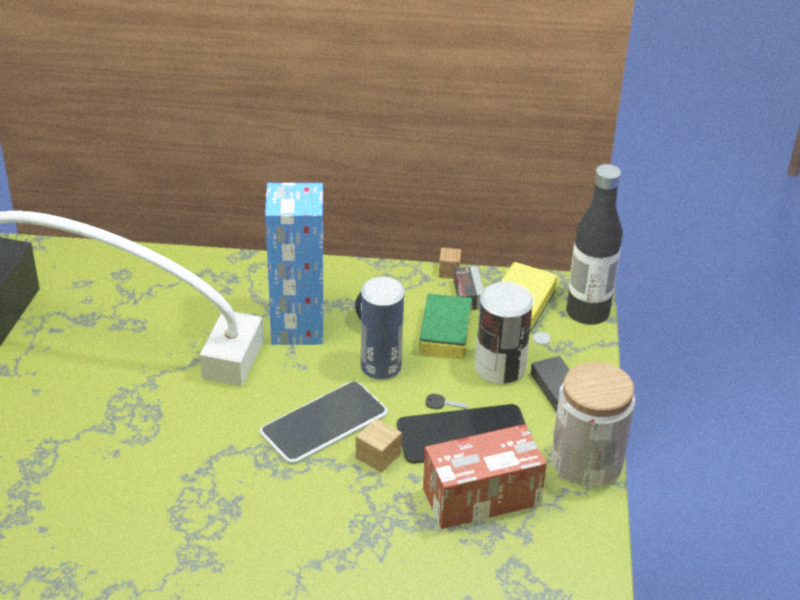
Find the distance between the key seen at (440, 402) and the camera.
180 centimeters
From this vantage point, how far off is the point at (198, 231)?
243 centimeters
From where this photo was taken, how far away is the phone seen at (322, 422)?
176 centimeters
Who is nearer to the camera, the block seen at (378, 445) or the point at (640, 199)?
the block seen at (378, 445)
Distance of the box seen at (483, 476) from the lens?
161 centimeters
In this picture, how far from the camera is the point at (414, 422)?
176 centimeters
